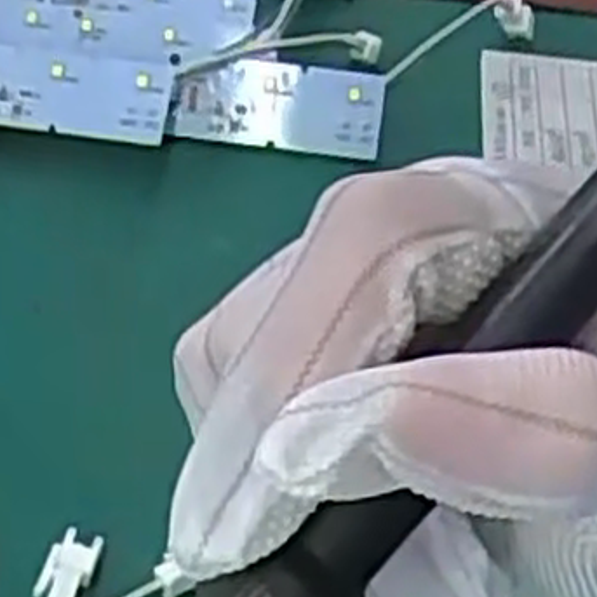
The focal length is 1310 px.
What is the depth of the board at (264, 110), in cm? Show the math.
Edge pixels: (174, 92), (382, 120)
Real size ≈ 6.0 cm
Size in the image = √((382 − 174)² + (120 − 92)²) = 210 px
Distance from the camera = focal length × real size / size in the image = 1310 × 6.0 / 210 = 37.4 cm
